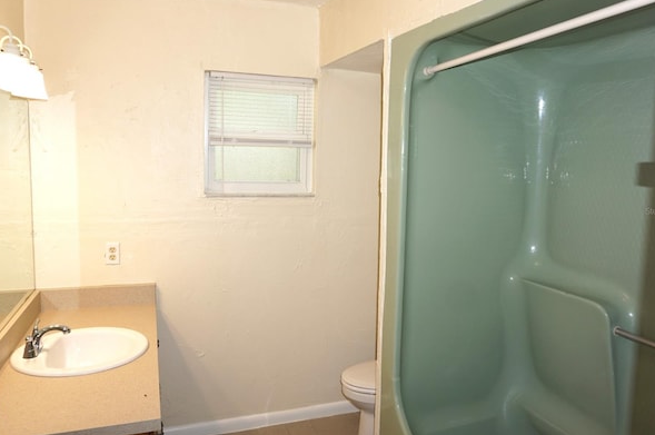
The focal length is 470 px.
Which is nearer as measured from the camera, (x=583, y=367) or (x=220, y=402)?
(x=583, y=367)

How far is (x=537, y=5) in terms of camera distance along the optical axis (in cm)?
134

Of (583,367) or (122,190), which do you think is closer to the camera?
(583,367)

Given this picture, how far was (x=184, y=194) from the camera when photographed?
239 centimetres

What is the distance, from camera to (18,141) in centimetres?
196

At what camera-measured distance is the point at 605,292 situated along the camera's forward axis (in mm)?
1840

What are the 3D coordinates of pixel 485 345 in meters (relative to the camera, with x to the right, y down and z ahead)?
(0.69, 0.56, 2.08)

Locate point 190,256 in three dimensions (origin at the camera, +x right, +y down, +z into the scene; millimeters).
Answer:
(-701, 199, 2429)

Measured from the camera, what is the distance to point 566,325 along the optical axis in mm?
1941

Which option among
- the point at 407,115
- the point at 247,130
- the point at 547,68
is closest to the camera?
the point at 407,115

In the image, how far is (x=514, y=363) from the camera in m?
2.16

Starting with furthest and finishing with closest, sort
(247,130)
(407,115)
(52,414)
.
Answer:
(247,130), (407,115), (52,414)

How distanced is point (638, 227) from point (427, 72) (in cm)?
97

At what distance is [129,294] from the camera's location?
232 cm

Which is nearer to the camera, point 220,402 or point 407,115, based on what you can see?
point 407,115

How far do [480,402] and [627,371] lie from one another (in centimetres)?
60

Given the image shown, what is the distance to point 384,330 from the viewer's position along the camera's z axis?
1.87 meters

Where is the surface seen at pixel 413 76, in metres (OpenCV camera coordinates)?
(0.31, -0.51, 1.70)

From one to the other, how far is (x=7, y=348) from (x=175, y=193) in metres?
0.98

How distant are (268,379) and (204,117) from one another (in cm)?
147

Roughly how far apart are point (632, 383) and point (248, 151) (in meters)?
1.97

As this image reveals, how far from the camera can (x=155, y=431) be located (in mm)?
1334

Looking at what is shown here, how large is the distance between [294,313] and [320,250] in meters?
0.38
